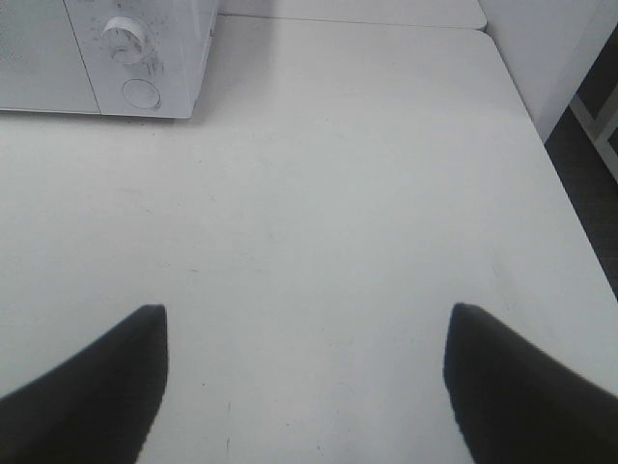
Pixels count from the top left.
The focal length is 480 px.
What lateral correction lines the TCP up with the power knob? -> 14.9 cm to the left
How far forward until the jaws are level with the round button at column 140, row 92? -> 39.5 cm
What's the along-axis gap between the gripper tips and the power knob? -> 34.7 cm
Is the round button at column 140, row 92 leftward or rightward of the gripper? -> left
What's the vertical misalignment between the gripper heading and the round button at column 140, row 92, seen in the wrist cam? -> 1.3 cm up
